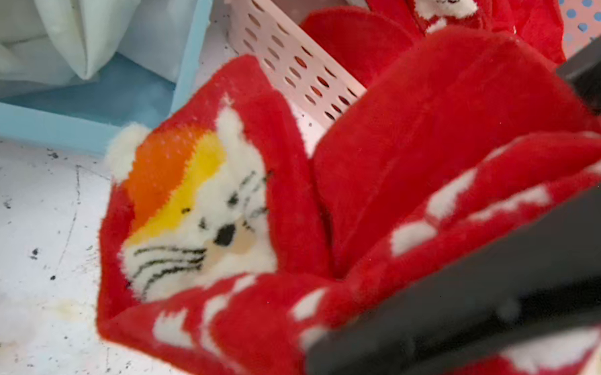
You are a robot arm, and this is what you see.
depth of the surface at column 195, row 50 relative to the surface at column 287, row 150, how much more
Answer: Around 8.5 cm.
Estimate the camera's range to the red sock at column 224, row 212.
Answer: Around 12.5 cm.
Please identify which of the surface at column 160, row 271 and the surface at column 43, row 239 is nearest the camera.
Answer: The surface at column 160, row 271.
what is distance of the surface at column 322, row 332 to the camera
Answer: Around 7.4 cm.
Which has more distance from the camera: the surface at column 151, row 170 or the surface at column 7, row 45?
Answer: The surface at column 7, row 45.
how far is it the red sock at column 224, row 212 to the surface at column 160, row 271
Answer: Around 2.8 cm.
